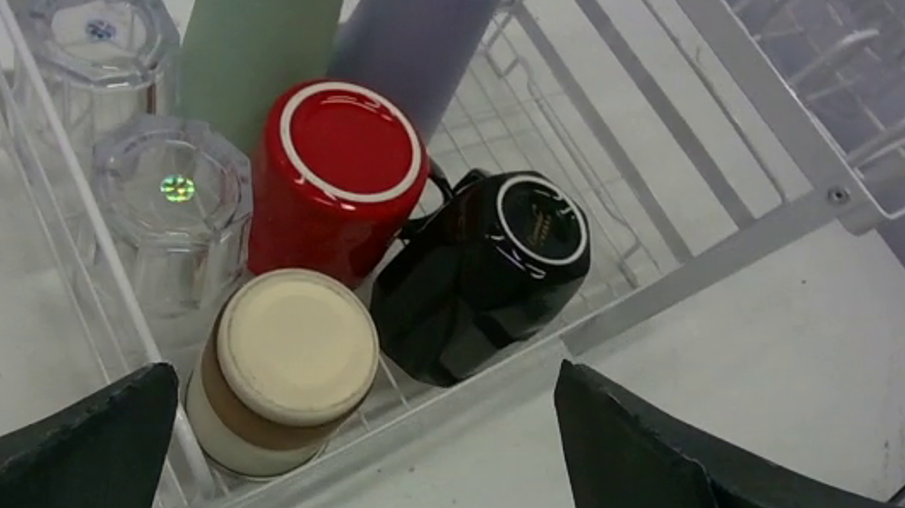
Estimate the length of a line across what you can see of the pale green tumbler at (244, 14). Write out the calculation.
Real span ≈ 6.7 cm
Endpoints: (197, 0), (333, 41)
Span in pixels = √((333 - 197)² + (41 - 0)²) = 142 px
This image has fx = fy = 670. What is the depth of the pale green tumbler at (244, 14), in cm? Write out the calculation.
Depth = focal length · real span / span in pixels = 670 · 6.7 / 142 = 31.6 cm
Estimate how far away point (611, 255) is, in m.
0.532
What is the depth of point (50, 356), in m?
0.344
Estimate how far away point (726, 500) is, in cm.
7.6
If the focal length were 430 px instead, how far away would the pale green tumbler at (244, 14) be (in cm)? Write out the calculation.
Depth = focal length · real span / span in pixels = 430 · 6.7 / 142 = 20.3 cm
